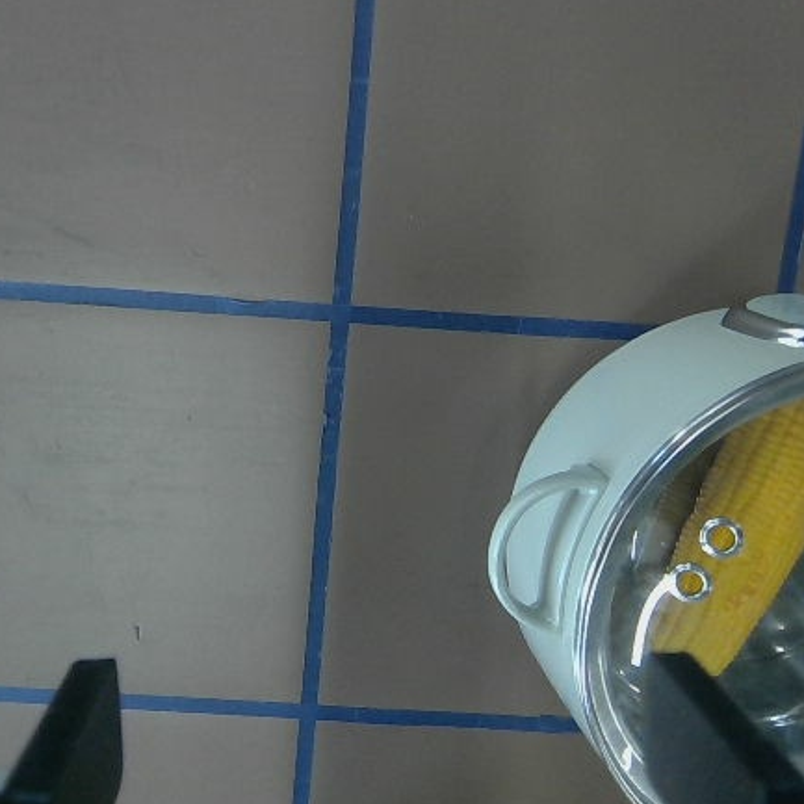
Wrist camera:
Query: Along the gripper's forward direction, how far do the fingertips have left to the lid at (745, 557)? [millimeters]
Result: Approximately 231 mm.
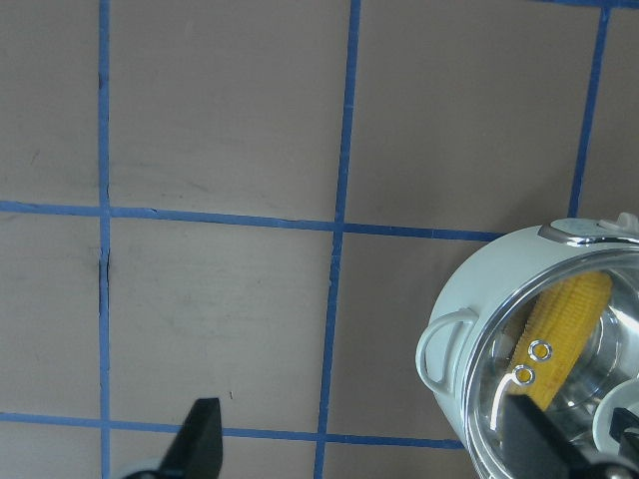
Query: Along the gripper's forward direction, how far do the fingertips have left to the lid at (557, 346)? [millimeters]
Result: Approximately 237 mm.
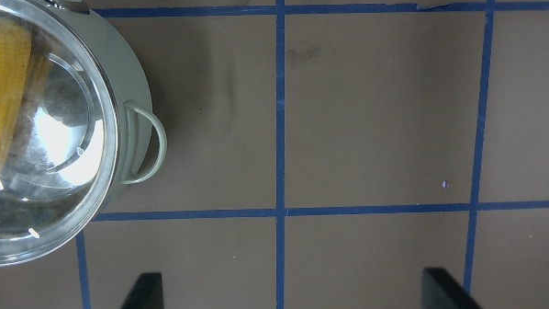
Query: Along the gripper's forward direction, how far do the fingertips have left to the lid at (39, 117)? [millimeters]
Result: Approximately 276 mm.
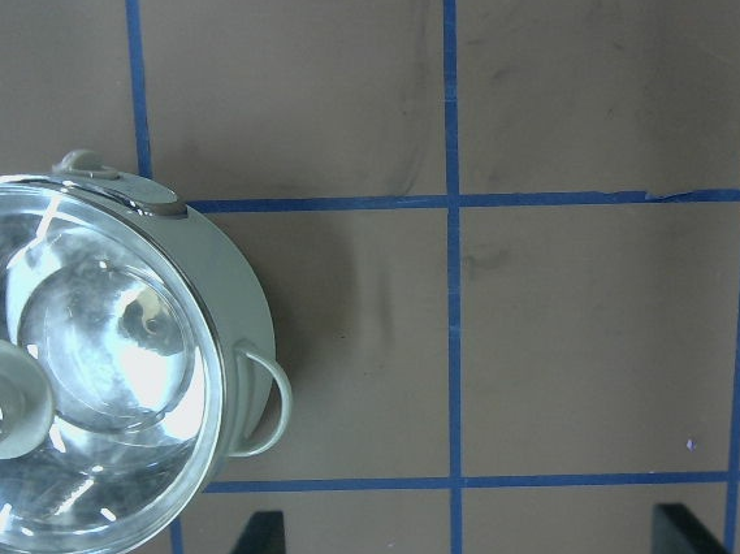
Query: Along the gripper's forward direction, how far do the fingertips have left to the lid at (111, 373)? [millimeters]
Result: Approximately 289 mm.
